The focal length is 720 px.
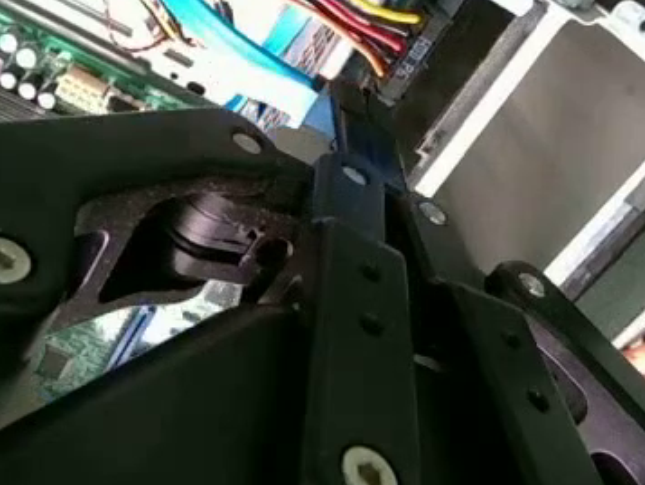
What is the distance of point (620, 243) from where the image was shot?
0.612ft

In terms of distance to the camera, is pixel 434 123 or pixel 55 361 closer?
pixel 434 123

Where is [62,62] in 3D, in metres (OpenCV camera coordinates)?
(-0.116, -0.080, 0.309)

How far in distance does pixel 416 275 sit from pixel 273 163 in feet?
0.094

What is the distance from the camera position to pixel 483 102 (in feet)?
0.596

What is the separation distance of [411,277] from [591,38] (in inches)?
7.36

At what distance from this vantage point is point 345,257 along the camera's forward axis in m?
0.095

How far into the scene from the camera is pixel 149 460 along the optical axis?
0.066 meters

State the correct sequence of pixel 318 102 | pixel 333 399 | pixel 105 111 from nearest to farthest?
pixel 333 399, pixel 318 102, pixel 105 111

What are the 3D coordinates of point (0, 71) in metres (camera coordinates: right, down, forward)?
(-0.142, -0.075, 0.306)

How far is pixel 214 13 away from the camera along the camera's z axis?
155 millimetres

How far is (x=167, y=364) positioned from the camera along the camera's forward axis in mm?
76

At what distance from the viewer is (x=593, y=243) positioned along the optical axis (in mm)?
191

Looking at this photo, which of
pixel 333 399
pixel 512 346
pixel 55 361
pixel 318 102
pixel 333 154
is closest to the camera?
pixel 333 399

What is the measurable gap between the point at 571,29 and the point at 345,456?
25.5 centimetres

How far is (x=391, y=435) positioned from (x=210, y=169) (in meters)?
0.048

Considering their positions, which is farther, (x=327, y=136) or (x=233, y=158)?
(x=327, y=136)

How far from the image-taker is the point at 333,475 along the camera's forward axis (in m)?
0.065

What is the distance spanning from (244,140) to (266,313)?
0.035 metres

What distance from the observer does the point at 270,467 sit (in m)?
0.072

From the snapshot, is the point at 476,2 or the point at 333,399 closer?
the point at 333,399

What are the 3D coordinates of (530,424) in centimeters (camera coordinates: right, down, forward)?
(2.3, 2.0, 8.4)
